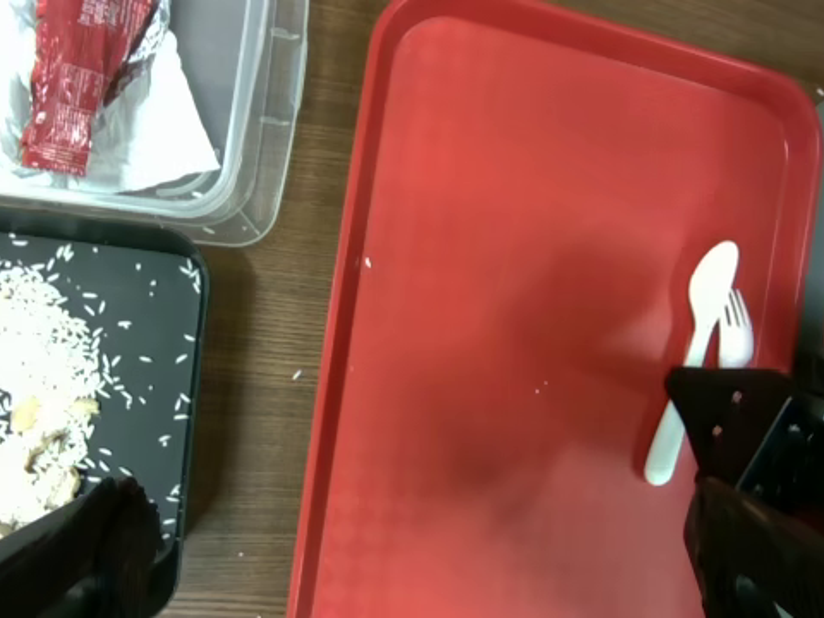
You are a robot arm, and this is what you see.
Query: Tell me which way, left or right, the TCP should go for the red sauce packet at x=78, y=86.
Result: left
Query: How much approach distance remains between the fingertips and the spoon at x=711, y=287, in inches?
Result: 9.9 in
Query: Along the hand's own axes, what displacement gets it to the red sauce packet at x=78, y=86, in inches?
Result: left 6.1 in, up 2.1 in, forward 7.8 in
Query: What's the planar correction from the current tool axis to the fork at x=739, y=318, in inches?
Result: right 8.0 in, down 3.4 in
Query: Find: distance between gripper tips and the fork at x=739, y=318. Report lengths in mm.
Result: 329 mm
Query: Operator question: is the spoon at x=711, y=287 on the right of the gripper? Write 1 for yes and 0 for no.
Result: 1
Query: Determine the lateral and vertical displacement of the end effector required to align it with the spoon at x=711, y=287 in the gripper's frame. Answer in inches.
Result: right 7.2 in, down 2.7 in
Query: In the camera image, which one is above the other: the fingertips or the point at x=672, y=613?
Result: the fingertips
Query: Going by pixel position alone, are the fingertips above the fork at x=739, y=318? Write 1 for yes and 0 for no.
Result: 0
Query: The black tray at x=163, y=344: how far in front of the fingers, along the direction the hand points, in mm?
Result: 179 mm
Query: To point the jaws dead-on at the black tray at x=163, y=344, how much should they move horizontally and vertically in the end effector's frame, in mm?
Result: left 133 mm, down 70 mm
